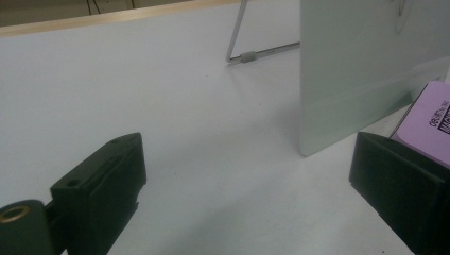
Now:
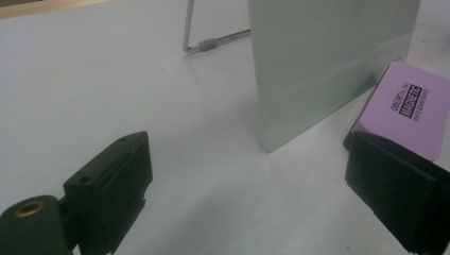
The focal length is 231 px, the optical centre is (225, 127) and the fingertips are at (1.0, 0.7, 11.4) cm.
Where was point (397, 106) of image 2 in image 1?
[436, 122]
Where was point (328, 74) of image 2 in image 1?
[366, 88]
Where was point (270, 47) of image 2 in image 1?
[316, 57]
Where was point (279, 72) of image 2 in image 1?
[322, 81]
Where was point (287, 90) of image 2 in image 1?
[327, 99]
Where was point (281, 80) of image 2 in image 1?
[323, 89]
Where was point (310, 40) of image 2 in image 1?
[352, 55]
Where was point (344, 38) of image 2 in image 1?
[383, 56]
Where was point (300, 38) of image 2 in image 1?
[344, 52]
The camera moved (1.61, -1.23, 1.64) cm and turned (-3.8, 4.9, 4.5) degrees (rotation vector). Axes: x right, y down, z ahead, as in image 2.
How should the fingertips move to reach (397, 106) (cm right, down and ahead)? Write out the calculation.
Match in image 1: (436, 122)
Lens distortion: small
Corrected for the turn = (436, 122) rotated by (3.8, -4.9, -4.5) degrees = (402, 93)
Parallax in y = 93 - 106 = -13 px
Pixels from centre = 93 - 127 = -34 px
Depth = (focal length * move down - pixels from centre * move ahead) / parallax = (231 * (-1.23) - (-34) * 1.64) / (-13) = (-284.13 - (-55.76)) / (-13) = -228.37 / (-13) = 17.6 cm
Right of the camera ~ 13.3 cm
Down from the camera ~ -1.6 cm
From the fingertips = (right, down, depth) - fingertips = (13.3, -1.6, 17.6) - (1.0, 0.7, 11.4) = (12.3, -2.3, 6.2) cm
Between the fingers? no
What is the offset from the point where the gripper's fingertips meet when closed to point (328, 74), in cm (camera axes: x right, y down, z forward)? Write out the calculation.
Match in image 1: (366, 88)
Lens distortion: small
Corrected for the turn = (366, 88) rotated by (3.8, -4.9, -4.5) degrees = (338, 64)
Parallax in x = 338 - 328 = 10 px
Pixels from centre = 338 - 225 = 113 px
Depth = (focal length * move right - pixels from centre * move ahead) / parallax = (231 * 1.61 - 113 * 1.64) / 10 = (371.91 - 185.32) / 10 = 186.59 / 10 = 18.7 cm
Right of the camera = (x - centre x) * depth / focal length = (328 - 225) * 18.7 / 231 = 8.3 cm
Down from the camera = (y - centre y) * depth / focal length = (74 - 127) * 18.7 / 231 = -4.3 cm
From the fingertips = (right, down, depth) - fingertips = (8.3, -4.3, 18.7) - (1.0, 0.7, 11.4) = (7.3, -5.0, 7.3) cm
Between the fingers? no
